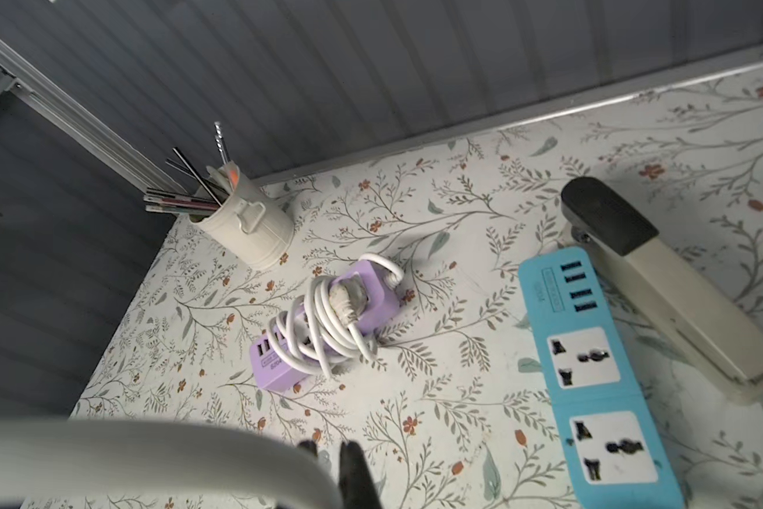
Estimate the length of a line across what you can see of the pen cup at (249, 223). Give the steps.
True size ~ 10.7 cm
Opposite edges: (222, 202), (285, 250)
Size in pixels = sqrt((285 - 222)**2 + (250 - 202)**2) = 79 px
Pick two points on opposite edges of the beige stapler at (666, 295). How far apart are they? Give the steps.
True size ~ 4.0 cm
Opposite edges: (646, 317), (693, 268)
Size in pixels = sqrt((693 - 646)**2 + (317 - 268)**2) = 68 px
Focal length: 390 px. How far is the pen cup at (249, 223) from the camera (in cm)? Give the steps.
Depth = focal length * true size / size in pixels = 390 * 10.7 / 79 = 52.8 cm
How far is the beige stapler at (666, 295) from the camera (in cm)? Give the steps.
Depth = focal length * true size / size in pixels = 390 * 4.0 / 68 = 22.9 cm
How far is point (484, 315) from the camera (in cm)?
33.4
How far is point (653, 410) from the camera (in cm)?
24.2
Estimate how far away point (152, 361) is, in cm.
61.1
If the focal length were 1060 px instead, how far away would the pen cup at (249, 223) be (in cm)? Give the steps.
Depth = focal length * true size / size in pixels = 1060 * 10.7 / 79 = 143.6 cm
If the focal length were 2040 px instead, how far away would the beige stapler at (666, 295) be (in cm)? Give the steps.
Depth = focal length * true size / size in pixels = 2040 * 4.0 / 68 = 120.0 cm
